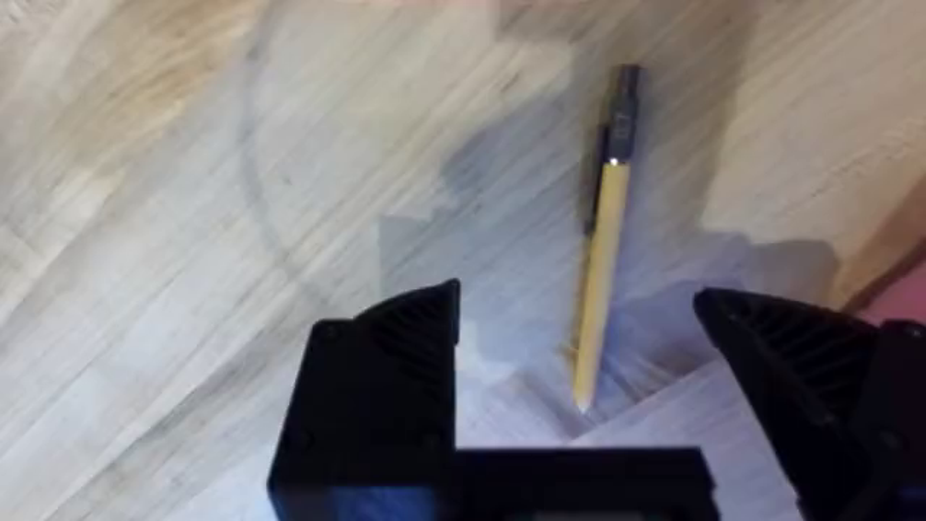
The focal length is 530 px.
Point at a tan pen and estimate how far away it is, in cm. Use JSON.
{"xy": [622, 122], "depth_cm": 19.1}
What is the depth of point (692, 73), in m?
0.19
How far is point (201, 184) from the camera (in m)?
0.23
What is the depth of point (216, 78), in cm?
21.5
